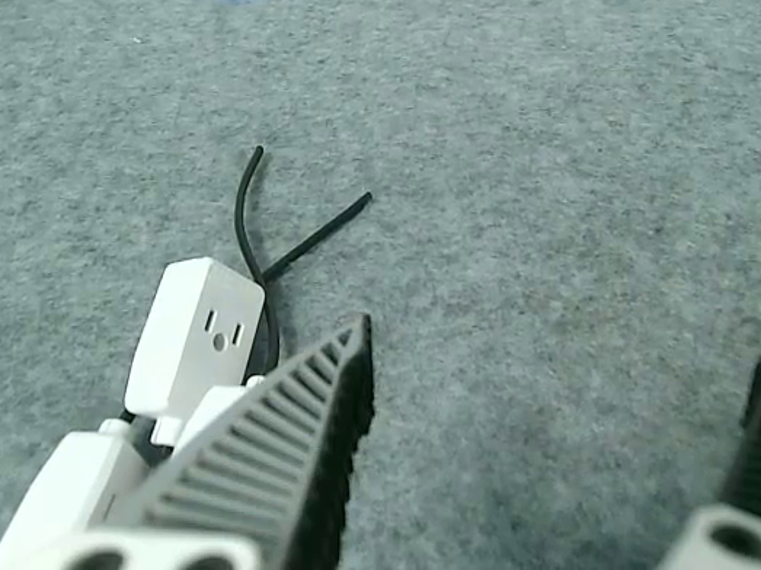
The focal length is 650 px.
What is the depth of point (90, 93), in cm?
34.5
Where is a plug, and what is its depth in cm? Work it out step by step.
Position in the image: (198, 336)
Opposite edges: (162, 444), (222, 265)
Apparent size = √((222 − 162)² + (444 − 265)²) = 189 px
True size ≈ 5.6 cm
Distance from the camera = focal length × true size / apparent size = 650 × 5.6 / 189 = 19.3 cm
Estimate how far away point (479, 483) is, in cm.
20.0
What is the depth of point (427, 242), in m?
0.27
